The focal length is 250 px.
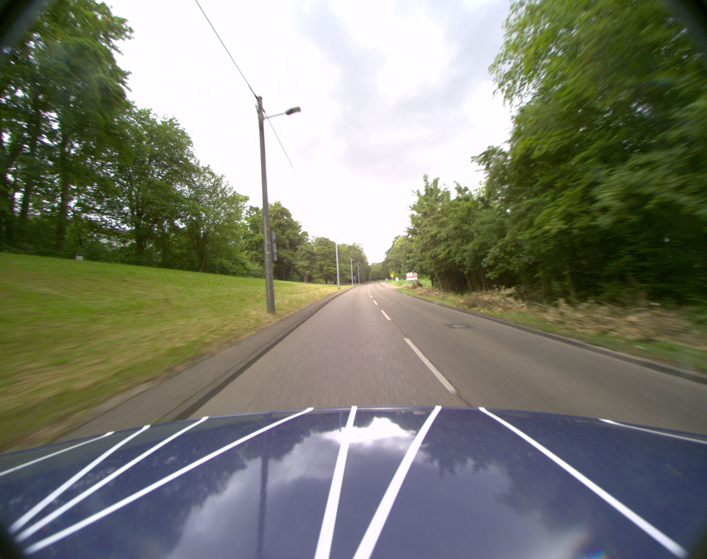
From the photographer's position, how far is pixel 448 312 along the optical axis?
1165 cm

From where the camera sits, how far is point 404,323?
916 cm

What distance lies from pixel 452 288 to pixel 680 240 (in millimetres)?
16603

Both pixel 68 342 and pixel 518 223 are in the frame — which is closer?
pixel 68 342

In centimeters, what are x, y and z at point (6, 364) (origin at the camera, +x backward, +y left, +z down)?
(-375, 526, 124)

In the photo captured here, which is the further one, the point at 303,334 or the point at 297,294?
the point at 297,294

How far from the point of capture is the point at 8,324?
4821mm

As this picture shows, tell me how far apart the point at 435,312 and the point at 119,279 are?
13.7 metres

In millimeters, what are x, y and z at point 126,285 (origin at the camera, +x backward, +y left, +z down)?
(-9639, 8859, 113)

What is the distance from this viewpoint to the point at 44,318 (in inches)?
213

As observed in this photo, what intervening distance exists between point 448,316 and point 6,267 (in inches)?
603

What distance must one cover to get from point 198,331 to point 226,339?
91cm

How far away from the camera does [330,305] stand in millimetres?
16794

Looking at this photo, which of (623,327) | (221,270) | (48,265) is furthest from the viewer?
(221,270)

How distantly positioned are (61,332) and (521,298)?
52.0 ft

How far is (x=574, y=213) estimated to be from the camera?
6.66 meters

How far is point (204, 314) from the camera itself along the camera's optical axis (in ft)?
29.0

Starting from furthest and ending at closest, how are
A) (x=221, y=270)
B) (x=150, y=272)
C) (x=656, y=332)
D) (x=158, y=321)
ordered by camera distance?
(x=221, y=270), (x=150, y=272), (x=158, y=321), (x=656, y=332)

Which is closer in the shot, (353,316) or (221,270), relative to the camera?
(353,316)

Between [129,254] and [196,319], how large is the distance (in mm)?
18625

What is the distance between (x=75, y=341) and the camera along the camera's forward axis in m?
4.91

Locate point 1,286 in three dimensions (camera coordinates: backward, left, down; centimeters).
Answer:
(-632, 899, 12)

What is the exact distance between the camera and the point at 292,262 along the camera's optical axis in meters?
54.0
